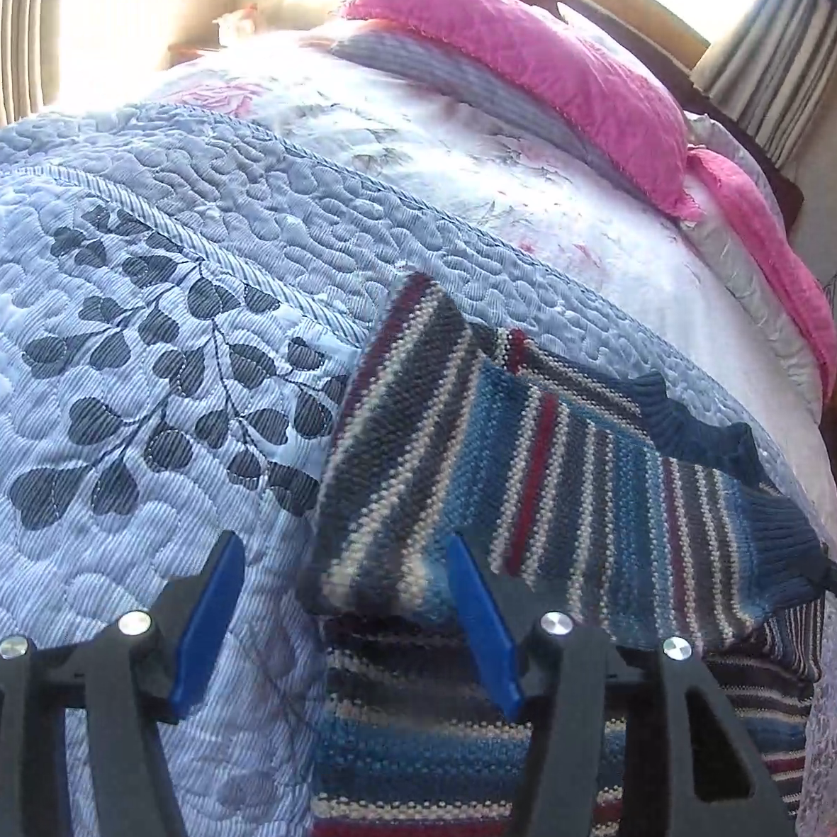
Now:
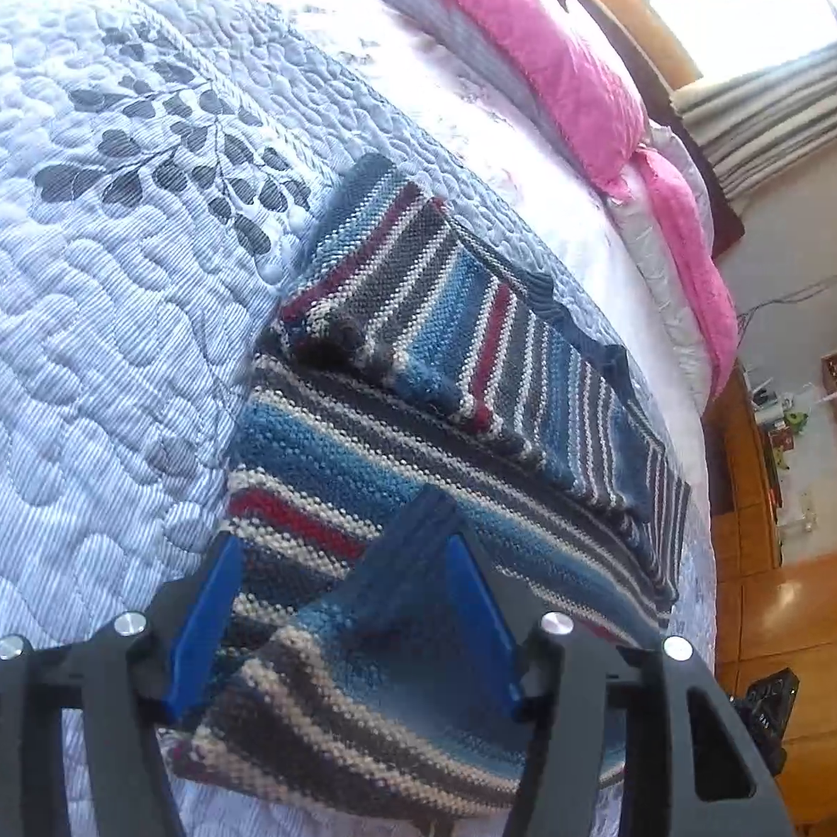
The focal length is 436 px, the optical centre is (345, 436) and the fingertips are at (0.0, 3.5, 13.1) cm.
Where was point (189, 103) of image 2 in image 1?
[174, 315]
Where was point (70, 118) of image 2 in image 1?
[30, 392]
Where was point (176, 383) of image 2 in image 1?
[236, 720]
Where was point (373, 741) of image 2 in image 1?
out of view
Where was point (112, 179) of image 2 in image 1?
[97, 476]
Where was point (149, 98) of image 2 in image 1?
[122, 324]
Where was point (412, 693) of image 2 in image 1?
out of view
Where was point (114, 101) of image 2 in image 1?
[78, 347]
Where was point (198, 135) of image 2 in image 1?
[192, 365]
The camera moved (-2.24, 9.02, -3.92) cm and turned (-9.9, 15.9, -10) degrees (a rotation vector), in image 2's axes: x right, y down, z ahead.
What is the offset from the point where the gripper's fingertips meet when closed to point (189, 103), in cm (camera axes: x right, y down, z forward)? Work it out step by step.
Match in image 1: (174, 315)
Lens distortion: too large to triangulate
Estimated depth: about 18.8 cm
Right of the camera: about -9.2 cm
Down from the camera: about -19.5 cm
From the fingertips = (right, down, depth) - fingertips = (-9.2, -19.5, 18.8) - (0.0, 3.5, 13.1) = (-9.2, -23.0, 5.7) cm
If I closed now, would that point be between the fingertips? no
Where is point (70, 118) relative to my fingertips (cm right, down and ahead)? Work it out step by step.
Match in image 1: (30, 392)
Lens distortion: too large to triangulate
Estimated depth: about 13.7 cm
Right of the camera: about -13.4 cm
Down from the camera: about -15.5 cm
From the fingertips = (right, down, depth) - fingertips = (-13.4, -15.5, 13.7) - (0.0, 3.5, 13.1) = (-13.4, -19.0, 0.6) cm
If I closed now, would that point be between the fingertips? no
